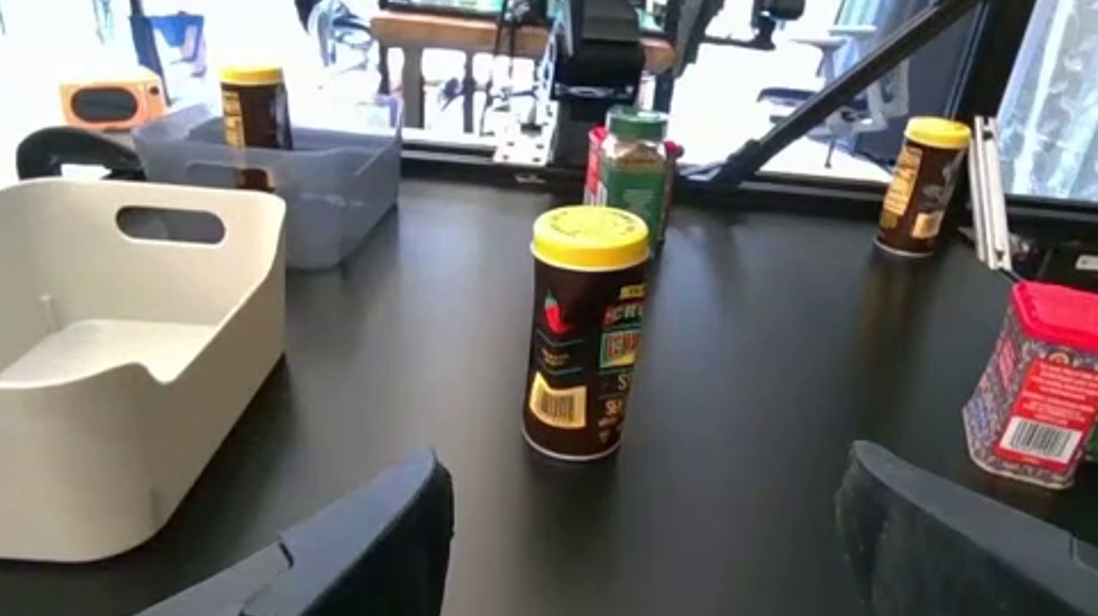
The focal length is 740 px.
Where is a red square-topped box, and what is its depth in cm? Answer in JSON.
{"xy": [1067, 347], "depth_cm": 33.2}
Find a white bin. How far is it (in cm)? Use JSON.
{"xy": [58, 345], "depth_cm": 41.0}
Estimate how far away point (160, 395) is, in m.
0.285
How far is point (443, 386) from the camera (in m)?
0.420
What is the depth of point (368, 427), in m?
0.384
